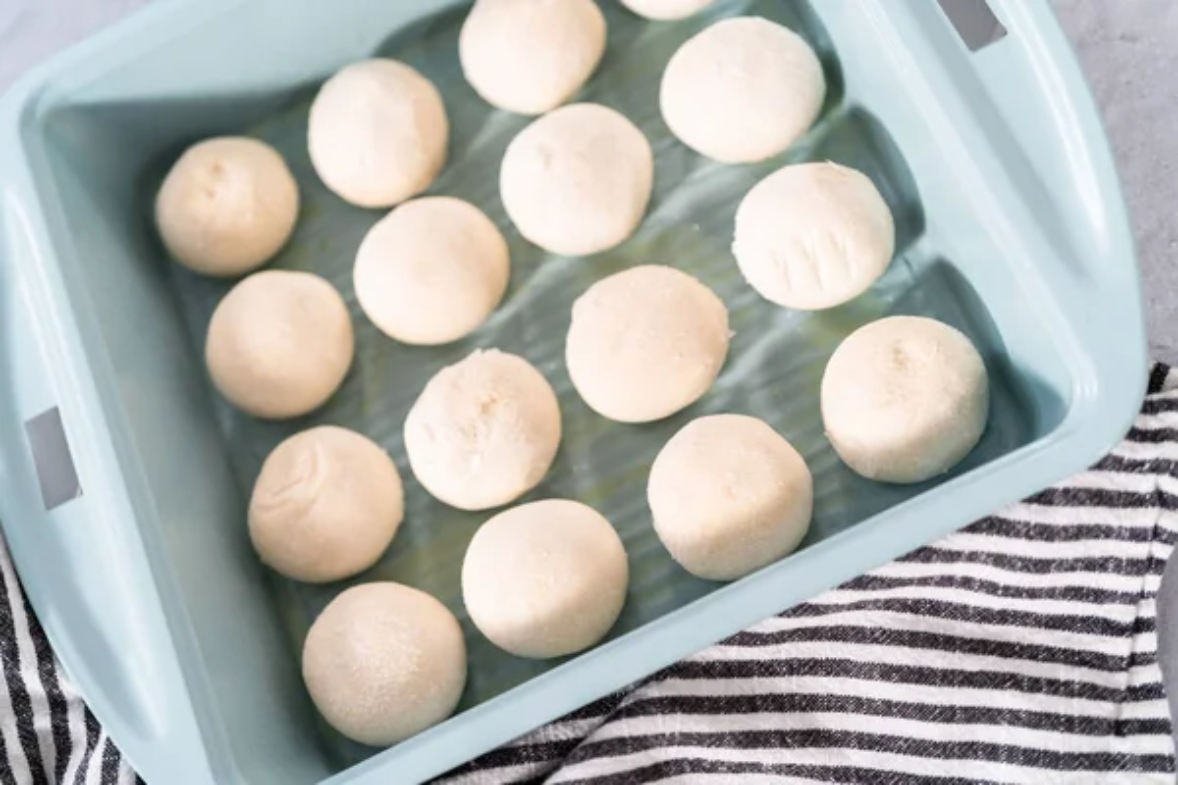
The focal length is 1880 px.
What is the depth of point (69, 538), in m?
0.504
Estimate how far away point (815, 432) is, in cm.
54.4
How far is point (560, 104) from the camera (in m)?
0.565
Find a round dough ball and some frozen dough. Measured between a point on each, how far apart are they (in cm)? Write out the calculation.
Round dough ball: pixel (906, 399), depth ≈ 51.3 cm
Frozen dough: pixel (544, 579), depth ≈ 51.2 cm
Offset across the image ≈ 11.0 cm
Depth offset = 51.3 - 51.2 = 0.1 cm
Total distance = √(offset across the image² + depth offset²) = √(11.0² + 0.1²) = 11.0 cm
